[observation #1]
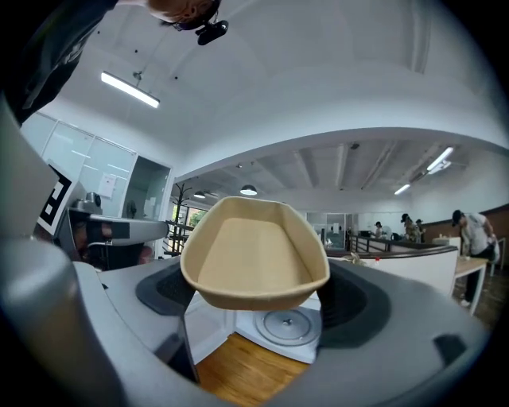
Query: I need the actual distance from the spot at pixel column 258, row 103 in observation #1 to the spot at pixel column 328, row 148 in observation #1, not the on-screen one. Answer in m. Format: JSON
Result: {"estimate_m": 2.58}
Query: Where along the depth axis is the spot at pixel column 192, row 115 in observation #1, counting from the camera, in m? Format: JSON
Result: {"estimate_m": 2.38}
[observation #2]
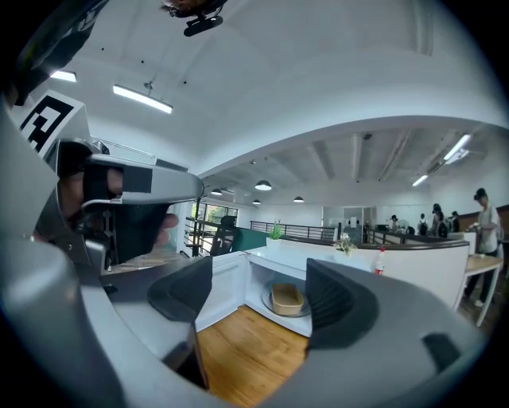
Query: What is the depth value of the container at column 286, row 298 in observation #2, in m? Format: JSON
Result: {"estimate_m": 0.40}
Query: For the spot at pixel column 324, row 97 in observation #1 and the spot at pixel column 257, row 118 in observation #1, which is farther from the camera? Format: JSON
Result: {"estimate": "spot at pixel column 257, row 118 in observation #1"}
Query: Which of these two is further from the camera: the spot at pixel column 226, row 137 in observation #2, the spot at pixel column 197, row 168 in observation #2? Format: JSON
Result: {"estimate": "spot at pixel column 197, row 168 in observation #2"}
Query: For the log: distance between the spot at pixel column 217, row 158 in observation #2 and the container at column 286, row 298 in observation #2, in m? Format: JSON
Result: {"estimate_m": 2.50}
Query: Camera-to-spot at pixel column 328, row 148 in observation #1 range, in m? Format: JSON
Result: {"estimate_m": 3.11}
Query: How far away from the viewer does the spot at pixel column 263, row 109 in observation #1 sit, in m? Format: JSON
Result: {"estimate_m": 1.56}
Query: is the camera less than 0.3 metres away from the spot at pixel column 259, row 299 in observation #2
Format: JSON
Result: {"estimate": false}
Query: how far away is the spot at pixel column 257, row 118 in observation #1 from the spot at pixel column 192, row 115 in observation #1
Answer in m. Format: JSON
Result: {"estimate_m": 1.98}
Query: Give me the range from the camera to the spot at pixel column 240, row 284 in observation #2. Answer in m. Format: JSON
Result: {"estimate_m": 0.41}
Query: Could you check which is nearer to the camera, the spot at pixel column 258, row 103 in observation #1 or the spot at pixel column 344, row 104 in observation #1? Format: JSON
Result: {"estimate": "spot at pixel column 344, row 104 in observation #1"}
